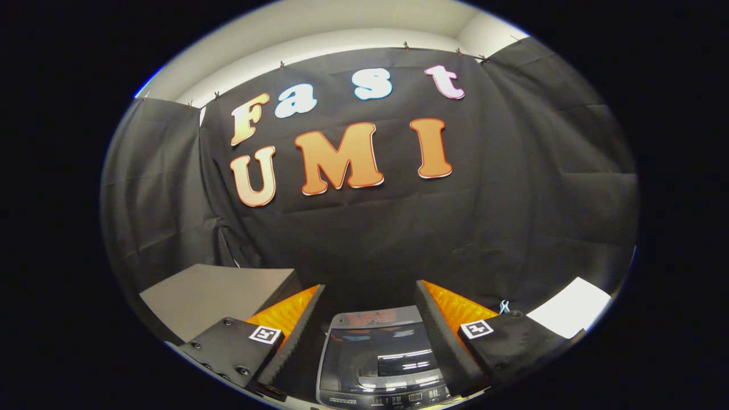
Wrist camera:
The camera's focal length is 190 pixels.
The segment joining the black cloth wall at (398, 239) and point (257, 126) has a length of 42in.
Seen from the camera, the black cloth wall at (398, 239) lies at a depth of 35in.
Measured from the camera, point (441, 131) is 31in away.
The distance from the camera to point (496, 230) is 33in.
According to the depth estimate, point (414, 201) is 33in from the camera.
